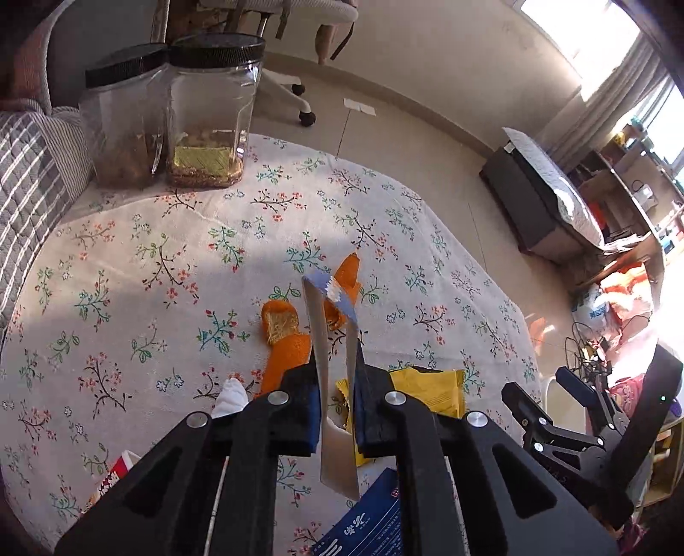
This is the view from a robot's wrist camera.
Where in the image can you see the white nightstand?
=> No white nightstand in view, so I can't say.
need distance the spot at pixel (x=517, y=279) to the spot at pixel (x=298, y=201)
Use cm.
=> It comes to 95.8 cm.
